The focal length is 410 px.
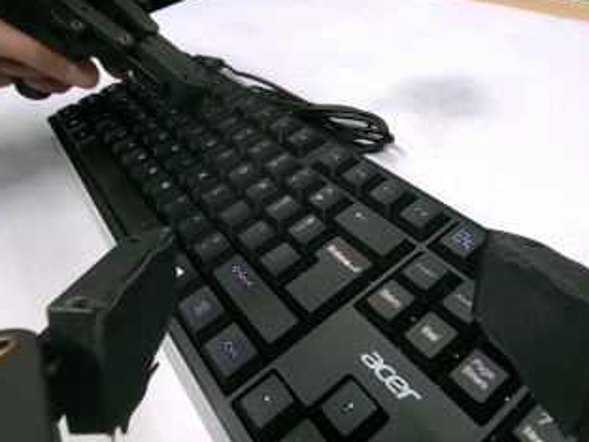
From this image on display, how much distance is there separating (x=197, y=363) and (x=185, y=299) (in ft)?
0.095

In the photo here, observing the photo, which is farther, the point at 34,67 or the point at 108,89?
the point at 108,89

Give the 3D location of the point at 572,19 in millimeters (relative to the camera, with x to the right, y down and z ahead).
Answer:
(223, -161, 331)

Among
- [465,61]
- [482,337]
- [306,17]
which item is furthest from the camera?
[306,17]

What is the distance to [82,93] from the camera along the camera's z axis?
1.248ft

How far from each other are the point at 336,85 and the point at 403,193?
15.6cm

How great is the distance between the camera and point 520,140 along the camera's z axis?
0.239 metres

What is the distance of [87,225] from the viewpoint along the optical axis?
0.245m

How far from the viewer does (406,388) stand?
13.6cm

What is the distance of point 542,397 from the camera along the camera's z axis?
0.251ft

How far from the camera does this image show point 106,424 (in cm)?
6.5

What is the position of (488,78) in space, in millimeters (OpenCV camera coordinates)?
(136, -101, 291)

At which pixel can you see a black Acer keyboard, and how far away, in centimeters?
(282, 238), 19.0 centimeters

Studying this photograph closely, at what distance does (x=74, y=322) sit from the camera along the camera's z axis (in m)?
0.062

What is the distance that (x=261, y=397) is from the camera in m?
0.139

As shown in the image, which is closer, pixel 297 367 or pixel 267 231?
pixel 297 367

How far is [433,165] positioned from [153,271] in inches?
7.58

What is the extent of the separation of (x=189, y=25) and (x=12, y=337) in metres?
0.486
